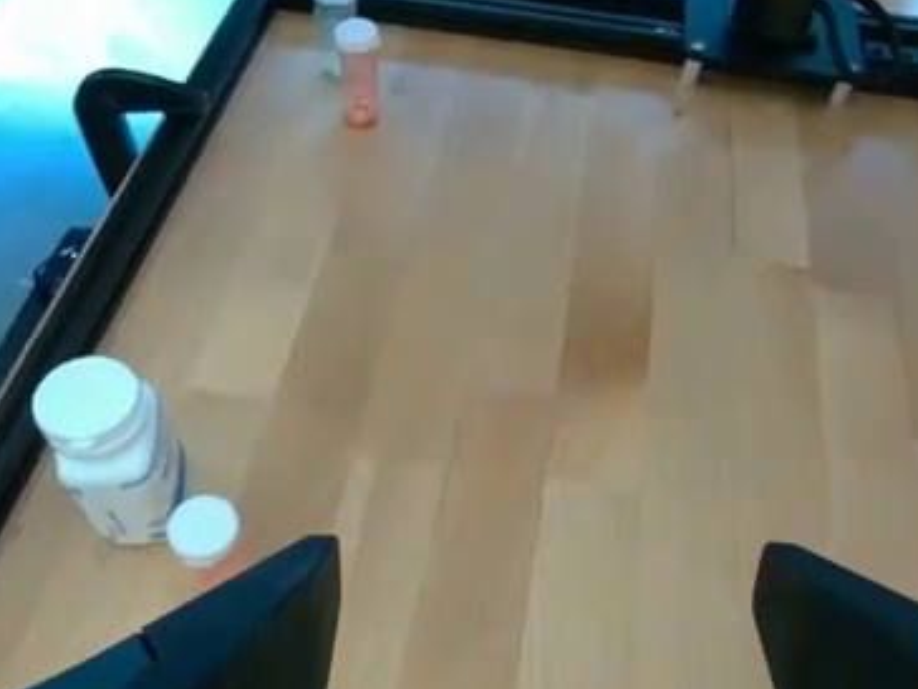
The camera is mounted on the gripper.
Suppose a lens blur is added that grows stronger with distance from the camera. Which of the white cap near (203, 526) or the small white bottle near (331, 16) would be less blurred?
[A] the small white bottle
[B] the white cap
Answer: B
Which direction should the white cap near (203, 526) be pushed, away from the camera or toward the camera, so it ends up the same distance from the lens as the small white bottle near (331, 16)?
[A] toward the camera
[B] away from the camera
Answer: B
If you push the white cap near (203, 526) toward the centre of the photo, on which side of it are you, left or right?
[A] left
[B] right
Answer: A
